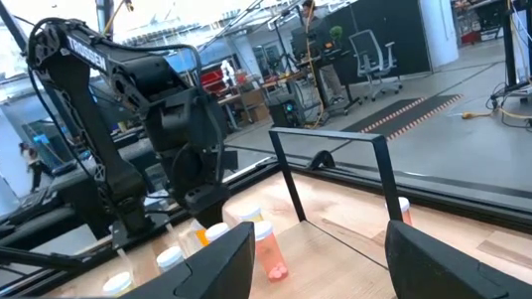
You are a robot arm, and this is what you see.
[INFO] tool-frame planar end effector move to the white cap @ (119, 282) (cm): left: 19.9; down: 17.6
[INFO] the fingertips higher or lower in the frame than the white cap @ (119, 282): higher
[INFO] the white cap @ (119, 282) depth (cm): 35.2
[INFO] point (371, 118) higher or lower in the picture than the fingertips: higher
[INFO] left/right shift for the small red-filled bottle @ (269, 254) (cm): left: 3.0
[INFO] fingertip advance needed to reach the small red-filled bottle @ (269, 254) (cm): 20.1
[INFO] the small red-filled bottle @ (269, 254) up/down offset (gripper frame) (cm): down: 14.4
